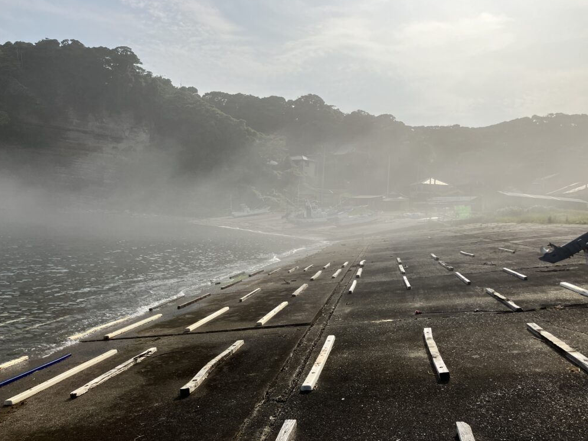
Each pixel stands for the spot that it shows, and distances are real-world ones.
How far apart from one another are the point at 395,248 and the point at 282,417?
24.6 m

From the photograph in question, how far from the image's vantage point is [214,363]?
7.74 metres

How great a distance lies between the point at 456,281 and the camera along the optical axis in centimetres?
1384

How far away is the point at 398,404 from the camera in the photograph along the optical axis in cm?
555

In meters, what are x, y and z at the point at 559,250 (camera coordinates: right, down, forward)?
(7.76, 0.89, 10.93)

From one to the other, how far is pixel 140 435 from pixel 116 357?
4.65 m

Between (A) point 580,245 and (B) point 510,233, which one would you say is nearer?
(A) point 580,245

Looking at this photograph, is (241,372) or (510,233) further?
(510,233)

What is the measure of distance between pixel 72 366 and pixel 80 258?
27691mm

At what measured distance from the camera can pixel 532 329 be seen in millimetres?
7726

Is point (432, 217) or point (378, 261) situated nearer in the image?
point (378, 261)

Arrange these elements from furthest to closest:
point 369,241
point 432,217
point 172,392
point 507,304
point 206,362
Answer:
point 432,217
point 369,241
point 507,304
point 206,362
point 172,392

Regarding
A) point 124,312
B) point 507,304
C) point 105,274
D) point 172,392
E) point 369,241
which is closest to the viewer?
point 172,392

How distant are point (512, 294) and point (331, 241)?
38.6 metres

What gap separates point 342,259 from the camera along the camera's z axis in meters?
26.6

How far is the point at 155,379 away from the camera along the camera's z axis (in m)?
7.41

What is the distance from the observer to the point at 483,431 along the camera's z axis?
4647mm

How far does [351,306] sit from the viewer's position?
39.3ft

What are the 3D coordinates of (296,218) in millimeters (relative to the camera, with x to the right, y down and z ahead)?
(395, -416, 70873)

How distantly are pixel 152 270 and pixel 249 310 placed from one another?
57.9 feet

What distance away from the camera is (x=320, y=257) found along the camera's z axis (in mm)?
29993

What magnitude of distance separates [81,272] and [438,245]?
25724 mm

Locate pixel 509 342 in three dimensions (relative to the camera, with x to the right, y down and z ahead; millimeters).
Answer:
(4215, 2390, 7307)
